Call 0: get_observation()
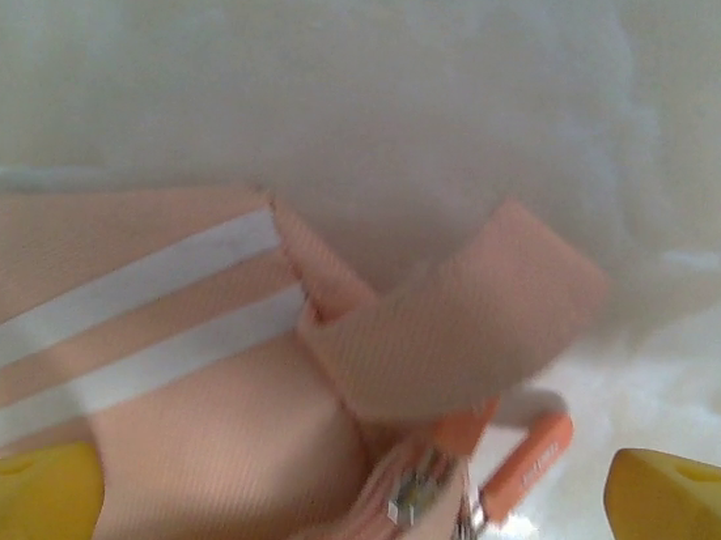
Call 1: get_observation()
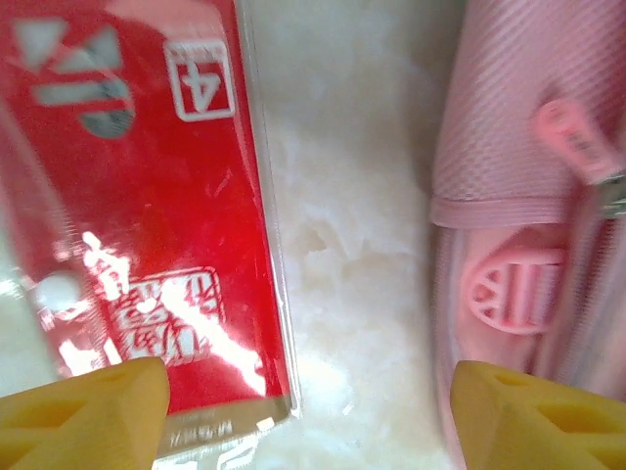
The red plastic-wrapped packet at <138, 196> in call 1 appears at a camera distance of 12cm.
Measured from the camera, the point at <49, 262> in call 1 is 12cm away.
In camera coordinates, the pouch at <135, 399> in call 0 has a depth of 9cm.
